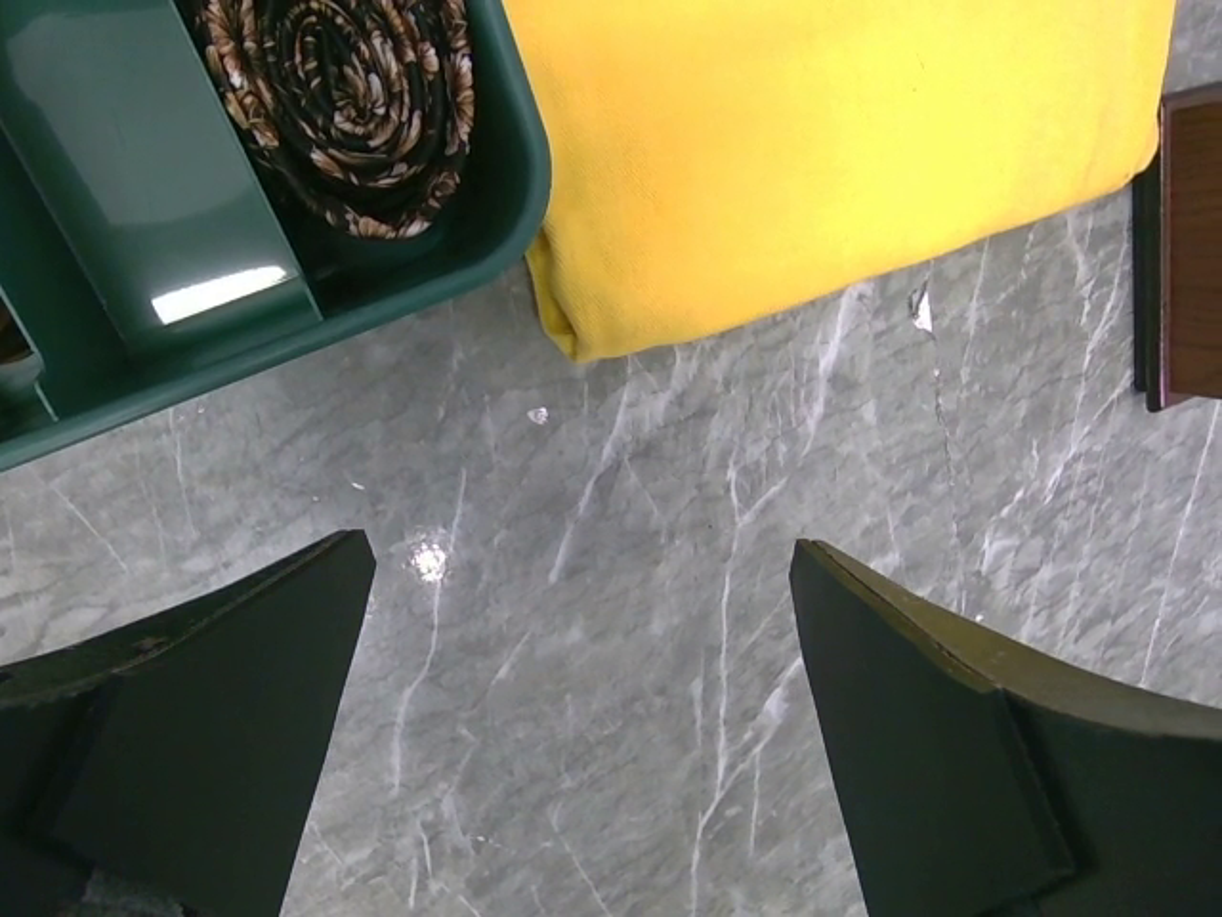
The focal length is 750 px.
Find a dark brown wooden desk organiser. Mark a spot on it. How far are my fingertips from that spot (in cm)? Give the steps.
Where the fingertips would meet: pixel (578, 552), depth ≈ 14.9 cm
Dark brown wooden desk organiser: pixel (1177, 191), depth ≈ 32.7 cm
Forward = object depth − fingertip depth = 32.7 − 14.9 = 17.8 cm
Right of the fingertips ≈ 25.8 cm
Down from the fingertips ≈ -13.8 cm
Total distance = √(forward² + right² + down²) = √(17.8² + 25.8² + (-13.8)²) = 34.2 cm
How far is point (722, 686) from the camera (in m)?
0.335
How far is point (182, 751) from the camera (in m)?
0.085
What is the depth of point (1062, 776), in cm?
6.0
